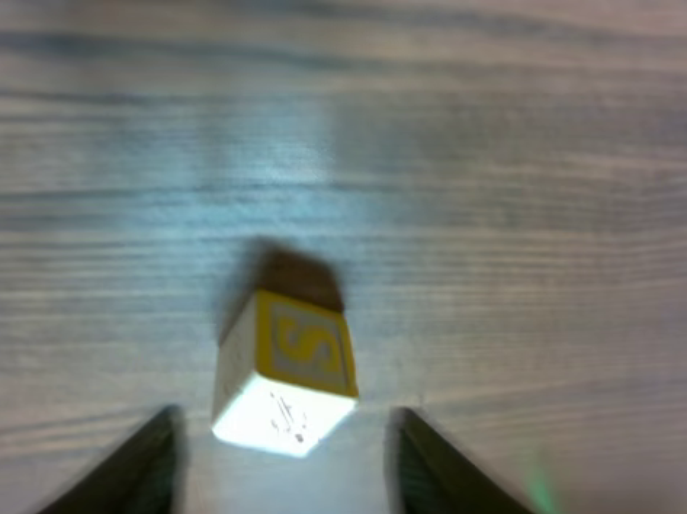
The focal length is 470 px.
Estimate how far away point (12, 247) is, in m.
0.118
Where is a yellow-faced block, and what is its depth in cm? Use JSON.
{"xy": [286, 378], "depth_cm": 11.3}
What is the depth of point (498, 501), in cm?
5.9
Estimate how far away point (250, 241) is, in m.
0.121
